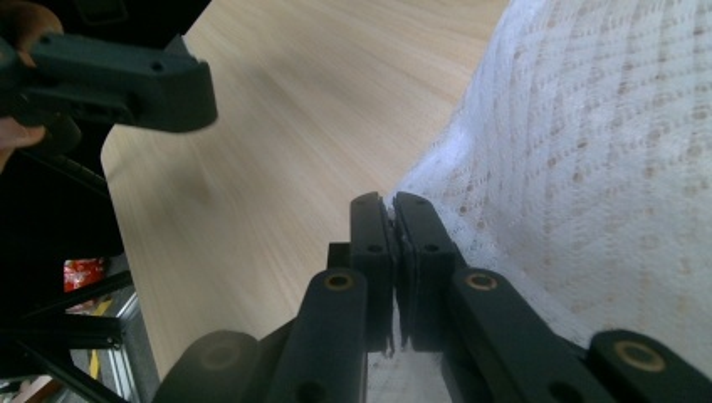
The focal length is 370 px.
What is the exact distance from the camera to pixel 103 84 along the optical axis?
10.6 centimetres

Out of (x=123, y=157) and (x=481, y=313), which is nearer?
(x=481, y=313)

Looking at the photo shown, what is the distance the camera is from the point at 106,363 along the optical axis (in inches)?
49.78

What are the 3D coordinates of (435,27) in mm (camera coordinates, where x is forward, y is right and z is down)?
(167, 37, -80)

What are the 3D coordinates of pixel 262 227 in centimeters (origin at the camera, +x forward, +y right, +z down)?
(18.3, -4.6, 1.3)

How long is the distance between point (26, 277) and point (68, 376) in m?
0.351

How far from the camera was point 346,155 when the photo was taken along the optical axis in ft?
0.555

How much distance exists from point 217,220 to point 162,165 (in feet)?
0.287

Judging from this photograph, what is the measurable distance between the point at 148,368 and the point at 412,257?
4.614 ft

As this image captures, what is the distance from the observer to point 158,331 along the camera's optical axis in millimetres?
198

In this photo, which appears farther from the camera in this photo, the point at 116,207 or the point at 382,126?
the point at 116,207

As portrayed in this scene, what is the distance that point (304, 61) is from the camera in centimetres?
20.9

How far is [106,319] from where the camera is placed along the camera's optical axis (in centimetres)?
129.6

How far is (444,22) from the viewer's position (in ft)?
0.543

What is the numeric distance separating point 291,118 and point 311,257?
81 millimetres

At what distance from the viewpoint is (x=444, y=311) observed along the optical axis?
0.248 feet

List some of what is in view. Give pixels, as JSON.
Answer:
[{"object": "mesh", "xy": [605, 168]}]

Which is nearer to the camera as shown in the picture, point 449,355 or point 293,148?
point 449,355
